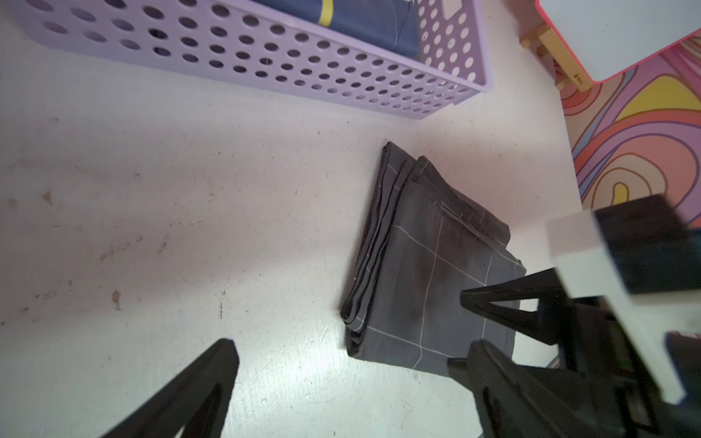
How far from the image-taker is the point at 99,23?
4.94 inches

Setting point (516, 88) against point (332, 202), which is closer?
point (332, 202)

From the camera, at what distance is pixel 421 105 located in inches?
10.16

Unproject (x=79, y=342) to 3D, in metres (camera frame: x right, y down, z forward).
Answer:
(-0.148, 0.065, 0.133)

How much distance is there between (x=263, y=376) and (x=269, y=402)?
0.062 ft

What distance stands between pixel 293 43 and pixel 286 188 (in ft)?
0.316

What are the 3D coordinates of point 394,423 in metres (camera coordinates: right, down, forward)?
(0.041, 0.185, 0.232)

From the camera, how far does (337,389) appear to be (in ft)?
0.680

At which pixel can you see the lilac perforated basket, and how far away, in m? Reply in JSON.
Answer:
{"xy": [265, 57], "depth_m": 0.161}

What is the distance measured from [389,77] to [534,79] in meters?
0.471

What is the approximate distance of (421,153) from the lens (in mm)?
297

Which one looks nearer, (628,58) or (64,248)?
(64,248)

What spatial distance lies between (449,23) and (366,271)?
26.1cm

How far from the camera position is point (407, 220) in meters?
0.256

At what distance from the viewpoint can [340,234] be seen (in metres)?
0.227

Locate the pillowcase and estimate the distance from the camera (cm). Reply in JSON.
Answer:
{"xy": [428, 265], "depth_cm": 27.1}

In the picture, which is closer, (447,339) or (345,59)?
(345,59)

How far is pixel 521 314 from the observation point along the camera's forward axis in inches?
8.70

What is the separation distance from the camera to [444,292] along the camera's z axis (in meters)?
0.280
